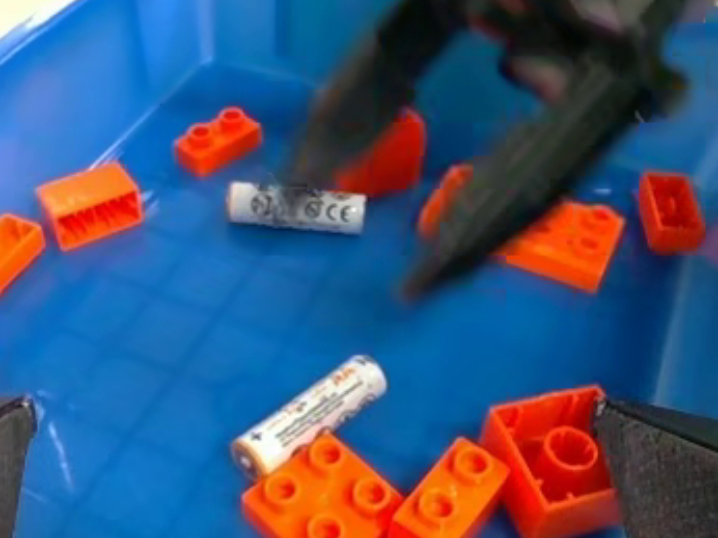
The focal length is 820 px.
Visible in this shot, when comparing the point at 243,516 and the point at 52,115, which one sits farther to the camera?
the point at 52,115

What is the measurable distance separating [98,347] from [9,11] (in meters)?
0.240

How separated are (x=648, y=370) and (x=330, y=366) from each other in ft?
0.296

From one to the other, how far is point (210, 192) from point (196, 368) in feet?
0.267

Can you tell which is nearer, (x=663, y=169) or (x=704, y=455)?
(x=704, y=455)

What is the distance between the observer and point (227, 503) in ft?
0.661

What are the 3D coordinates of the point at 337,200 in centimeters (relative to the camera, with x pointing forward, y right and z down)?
(27.3, -0.8, -2.2)

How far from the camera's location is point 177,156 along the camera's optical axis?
11.75 inches

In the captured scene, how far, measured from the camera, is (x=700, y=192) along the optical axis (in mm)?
300

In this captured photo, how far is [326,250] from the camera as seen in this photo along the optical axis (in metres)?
0.274

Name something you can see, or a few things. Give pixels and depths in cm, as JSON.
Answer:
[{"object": "orange block", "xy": [324, 512], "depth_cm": 19.3}]

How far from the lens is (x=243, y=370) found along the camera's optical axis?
23.4 centimetres

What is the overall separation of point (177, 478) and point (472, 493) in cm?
7.5

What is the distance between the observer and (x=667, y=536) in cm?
8.9

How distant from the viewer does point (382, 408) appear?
0.750 ft

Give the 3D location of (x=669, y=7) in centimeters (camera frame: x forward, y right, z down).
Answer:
(20.7, 7.0, -5.9)

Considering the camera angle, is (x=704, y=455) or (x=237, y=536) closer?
(x=704, y=455)

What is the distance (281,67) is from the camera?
347mm
